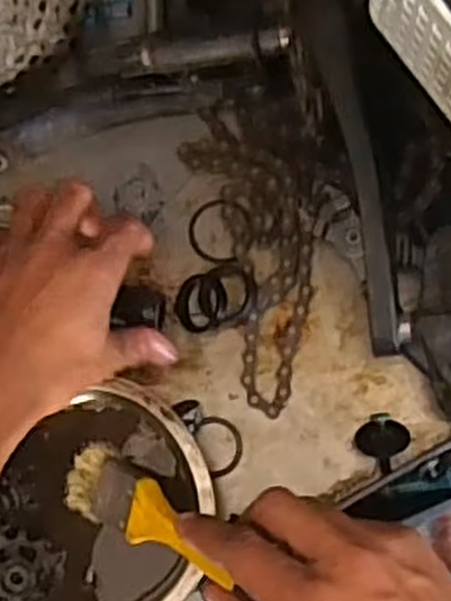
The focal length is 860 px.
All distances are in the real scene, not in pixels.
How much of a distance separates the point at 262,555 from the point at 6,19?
0.32 m

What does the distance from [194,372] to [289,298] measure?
0.240ft

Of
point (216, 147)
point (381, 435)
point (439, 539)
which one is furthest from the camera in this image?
point (439, 539)

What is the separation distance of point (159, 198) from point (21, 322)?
158 millimetres

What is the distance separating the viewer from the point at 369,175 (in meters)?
0.47

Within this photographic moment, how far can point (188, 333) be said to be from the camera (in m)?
0.53

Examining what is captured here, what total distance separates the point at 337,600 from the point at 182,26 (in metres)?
0.36

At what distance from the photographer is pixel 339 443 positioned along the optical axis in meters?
0.50

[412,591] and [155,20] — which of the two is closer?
[412,591]

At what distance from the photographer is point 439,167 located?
50.5 cm

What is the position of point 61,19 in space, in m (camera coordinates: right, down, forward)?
(-0.097, -0.165, 0.526)

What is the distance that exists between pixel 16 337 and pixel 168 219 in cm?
16.0

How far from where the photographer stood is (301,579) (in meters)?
0.36

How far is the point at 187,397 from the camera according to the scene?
51.8 cm

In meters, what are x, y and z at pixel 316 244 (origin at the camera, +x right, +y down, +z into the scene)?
(0.055, -0.034, 0.527)

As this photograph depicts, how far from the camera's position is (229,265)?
1.715ft

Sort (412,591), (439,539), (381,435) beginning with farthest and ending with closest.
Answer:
(439,539), (381,435), (412,591)

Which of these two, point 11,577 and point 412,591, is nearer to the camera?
point 412,591

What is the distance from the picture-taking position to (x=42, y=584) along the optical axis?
492 millimetres

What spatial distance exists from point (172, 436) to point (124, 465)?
0.108 feet

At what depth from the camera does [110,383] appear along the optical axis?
0.49 m

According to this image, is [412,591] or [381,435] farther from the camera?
[381,435]

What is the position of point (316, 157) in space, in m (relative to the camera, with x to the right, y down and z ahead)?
(0.055, -0.085, 0.526)
